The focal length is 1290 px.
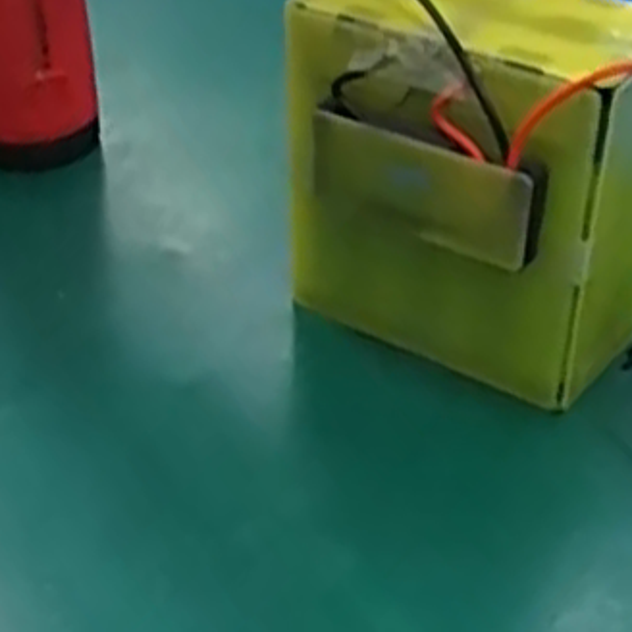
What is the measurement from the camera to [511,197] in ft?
1.58

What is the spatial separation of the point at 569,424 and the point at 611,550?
74mm

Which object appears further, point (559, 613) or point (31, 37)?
point (31, 37)

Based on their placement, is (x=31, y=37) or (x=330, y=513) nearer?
(x=330, y=513)

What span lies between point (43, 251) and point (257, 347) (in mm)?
171

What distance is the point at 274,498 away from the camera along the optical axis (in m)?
0.50

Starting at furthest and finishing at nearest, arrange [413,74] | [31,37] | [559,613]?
[31,37]
[413,74]
[559,613]

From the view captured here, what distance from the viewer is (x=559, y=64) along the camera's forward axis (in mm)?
468

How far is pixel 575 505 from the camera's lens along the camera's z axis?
500mm

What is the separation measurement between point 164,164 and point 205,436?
0.833ft

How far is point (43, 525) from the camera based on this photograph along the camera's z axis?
1.600 feet

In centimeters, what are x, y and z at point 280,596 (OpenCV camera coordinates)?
(-1.3, 10.0, 45.4)

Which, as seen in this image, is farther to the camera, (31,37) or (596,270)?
(31,37)

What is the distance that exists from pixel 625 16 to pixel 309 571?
241 mm

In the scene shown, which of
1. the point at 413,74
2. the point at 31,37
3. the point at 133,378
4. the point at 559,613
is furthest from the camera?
the point at 31,37

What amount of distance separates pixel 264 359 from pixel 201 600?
5.72 inches

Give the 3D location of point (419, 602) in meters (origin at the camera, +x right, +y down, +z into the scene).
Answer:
(0.036, 0.101, 0.451)

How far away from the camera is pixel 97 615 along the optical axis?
44.8cm

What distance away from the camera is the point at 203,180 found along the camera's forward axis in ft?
2.39

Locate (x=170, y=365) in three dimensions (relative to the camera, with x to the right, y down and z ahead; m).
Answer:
(-0.064, 0.022, 0.564)

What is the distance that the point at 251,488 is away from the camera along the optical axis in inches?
19.72

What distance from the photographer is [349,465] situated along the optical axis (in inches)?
20.17

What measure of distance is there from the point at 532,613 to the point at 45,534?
0.18 metres
